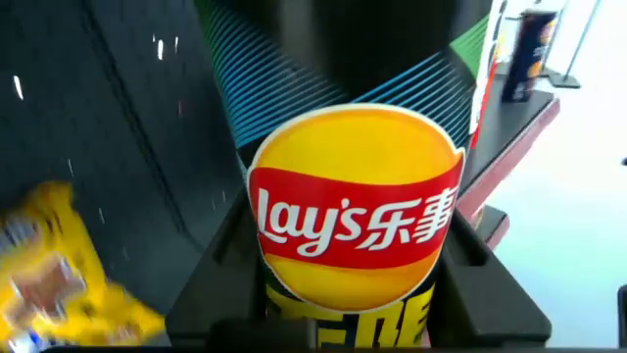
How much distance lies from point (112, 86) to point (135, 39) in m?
0.067

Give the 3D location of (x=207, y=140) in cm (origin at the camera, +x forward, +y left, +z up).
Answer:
(50.1, 16.9, 6.2)

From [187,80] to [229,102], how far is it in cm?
44.7

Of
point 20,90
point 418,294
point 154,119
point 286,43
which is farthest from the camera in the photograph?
point 154,119

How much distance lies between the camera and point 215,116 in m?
0.501

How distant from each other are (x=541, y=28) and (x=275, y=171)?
2.643 feet

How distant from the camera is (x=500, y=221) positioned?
1.039m

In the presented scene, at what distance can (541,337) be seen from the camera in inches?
2.48

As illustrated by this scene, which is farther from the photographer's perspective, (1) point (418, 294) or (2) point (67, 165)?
(2) point (67, 165)

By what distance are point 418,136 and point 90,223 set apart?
0.477 metres

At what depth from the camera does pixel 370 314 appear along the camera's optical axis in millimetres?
74

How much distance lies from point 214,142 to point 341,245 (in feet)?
1.575

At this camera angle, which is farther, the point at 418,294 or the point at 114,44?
the point at 114,44

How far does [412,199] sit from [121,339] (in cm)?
38.2

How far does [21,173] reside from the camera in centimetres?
35.2

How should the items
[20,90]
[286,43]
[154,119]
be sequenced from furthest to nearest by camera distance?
[154,119]
[20,90]
[286,43]

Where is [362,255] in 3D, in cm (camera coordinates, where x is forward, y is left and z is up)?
(6.6, -1.0, -1.6)

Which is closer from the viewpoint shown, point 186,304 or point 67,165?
point 186,304

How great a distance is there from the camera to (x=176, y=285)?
0.436 metres

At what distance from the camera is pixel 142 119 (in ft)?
1.399

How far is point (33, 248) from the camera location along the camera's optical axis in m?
0.325

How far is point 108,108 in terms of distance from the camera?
0.396 meters

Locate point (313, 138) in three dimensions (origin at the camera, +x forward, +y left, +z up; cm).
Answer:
(5.6, 0.0, 0.7)
